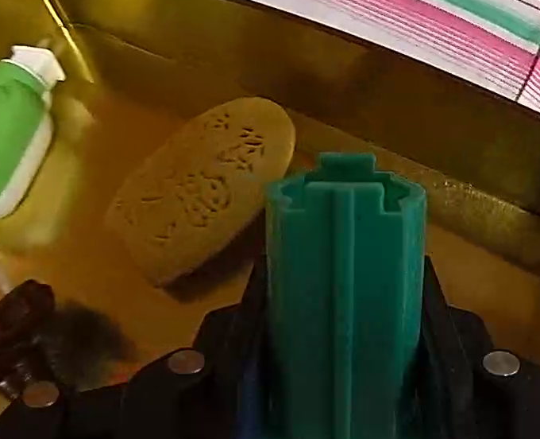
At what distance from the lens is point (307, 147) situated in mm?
181

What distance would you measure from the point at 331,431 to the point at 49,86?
183 mm

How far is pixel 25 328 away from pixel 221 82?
0.123 meters

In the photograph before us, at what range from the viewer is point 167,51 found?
0.200m

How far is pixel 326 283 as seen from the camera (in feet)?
0.275

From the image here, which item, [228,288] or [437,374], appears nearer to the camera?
[437,374]

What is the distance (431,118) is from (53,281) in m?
0.153

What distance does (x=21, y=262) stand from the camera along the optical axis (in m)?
0.186

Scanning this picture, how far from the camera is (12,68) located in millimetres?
181

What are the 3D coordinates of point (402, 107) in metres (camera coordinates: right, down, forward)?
(0.042, -0.035, 0.149)

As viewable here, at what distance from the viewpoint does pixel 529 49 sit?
0.180 m

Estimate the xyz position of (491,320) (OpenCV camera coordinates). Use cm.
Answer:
(7.2, 3.6, 14.8)

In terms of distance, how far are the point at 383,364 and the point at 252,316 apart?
2.7cm

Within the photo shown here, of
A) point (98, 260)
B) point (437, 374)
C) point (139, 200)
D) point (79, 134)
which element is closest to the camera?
point (437, 374)

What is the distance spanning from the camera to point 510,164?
14.1 cm

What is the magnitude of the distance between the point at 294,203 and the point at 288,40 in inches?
3.39

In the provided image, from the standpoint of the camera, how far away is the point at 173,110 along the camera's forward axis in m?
0.200

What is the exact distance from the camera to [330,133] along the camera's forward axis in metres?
0.182

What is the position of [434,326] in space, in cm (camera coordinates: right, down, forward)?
(3.1, 2.1, 8.9)

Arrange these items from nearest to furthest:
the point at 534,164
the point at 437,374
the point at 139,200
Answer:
the point at 437,374
the point at 534,164
the point at 139,200

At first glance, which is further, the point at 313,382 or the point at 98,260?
the point at 98,260

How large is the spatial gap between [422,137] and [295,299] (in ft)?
0.311

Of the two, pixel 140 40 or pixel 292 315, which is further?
pixel 140 40
